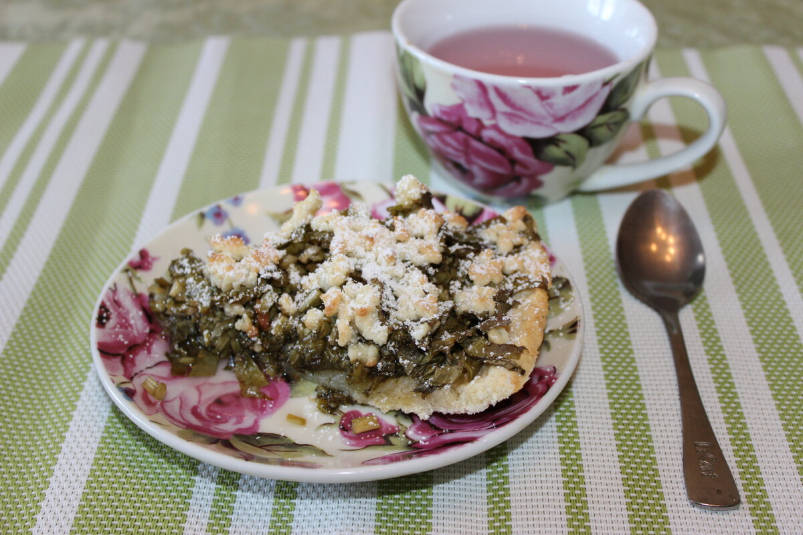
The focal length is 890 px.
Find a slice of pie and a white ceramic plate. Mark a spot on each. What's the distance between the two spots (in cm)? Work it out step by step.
Slice of pie: at (369, 304), depth ≈ 29.4 cm
White ceramic plate: at (266, 422), depth ≈ 30.5 cm
Offset across the image ≈ 5.4 cm
Depth offset = 30.5 − 29.4 = 1.1 cm
Distance = √(offset across the image² + depth offset²) = √(5.4² + 1.1²) = 5.5 cm
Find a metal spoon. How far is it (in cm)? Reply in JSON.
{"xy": [666, 290], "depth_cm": 36.2}
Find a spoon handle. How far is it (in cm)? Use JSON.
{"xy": [699, 435], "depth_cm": 30.2}
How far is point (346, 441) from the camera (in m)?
0.297
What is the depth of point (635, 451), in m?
0.306
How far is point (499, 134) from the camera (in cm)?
37.2
